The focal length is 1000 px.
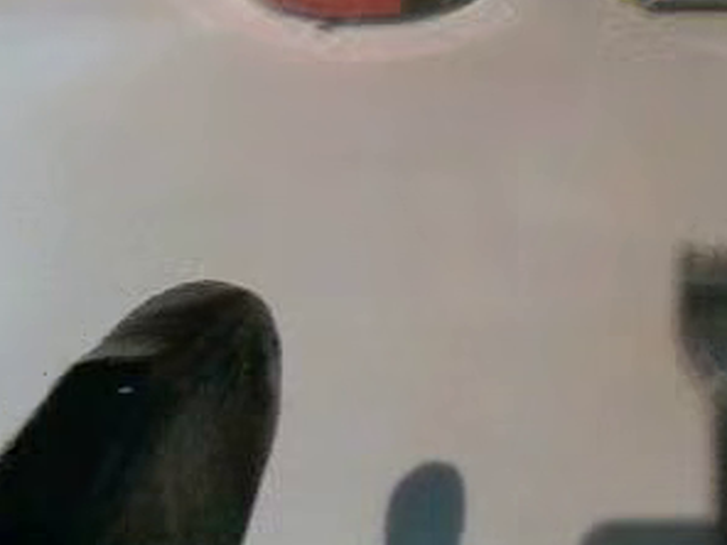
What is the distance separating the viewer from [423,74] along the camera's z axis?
336mm

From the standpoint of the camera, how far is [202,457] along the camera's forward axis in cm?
8.2

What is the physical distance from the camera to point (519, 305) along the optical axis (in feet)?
0.810

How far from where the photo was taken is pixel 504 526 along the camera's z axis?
0.200 meters

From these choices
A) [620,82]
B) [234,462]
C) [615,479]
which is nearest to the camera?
[234,462]

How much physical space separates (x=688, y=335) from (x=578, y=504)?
0.057 metres

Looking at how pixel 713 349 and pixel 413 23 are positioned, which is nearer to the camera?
pixel 713 349

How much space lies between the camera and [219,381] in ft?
0.280

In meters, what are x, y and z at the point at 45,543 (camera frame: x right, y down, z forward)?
(-0.019, 0.016, 0.065)

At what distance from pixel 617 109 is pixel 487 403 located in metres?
0.130

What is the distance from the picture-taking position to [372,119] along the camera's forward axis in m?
0.319

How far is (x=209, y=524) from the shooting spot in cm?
8.5

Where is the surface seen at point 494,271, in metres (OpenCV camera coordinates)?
(0.034, 0.000, 0.258)

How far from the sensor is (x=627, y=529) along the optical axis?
0.196 m

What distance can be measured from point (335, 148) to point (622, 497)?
14.9 centimetres

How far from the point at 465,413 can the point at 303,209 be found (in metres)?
0.089

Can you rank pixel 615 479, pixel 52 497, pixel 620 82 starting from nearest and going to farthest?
pixel 52 497
pixel 615 479
pixel 620 82

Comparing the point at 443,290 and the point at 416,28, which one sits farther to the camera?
the point at 416,28

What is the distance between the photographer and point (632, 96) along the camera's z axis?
31.5cm

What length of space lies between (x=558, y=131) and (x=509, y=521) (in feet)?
0.471

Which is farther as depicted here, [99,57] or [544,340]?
[99,57]

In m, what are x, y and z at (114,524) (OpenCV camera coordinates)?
(-0.016, 0.016, 0.067)

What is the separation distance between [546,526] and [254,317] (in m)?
0.122
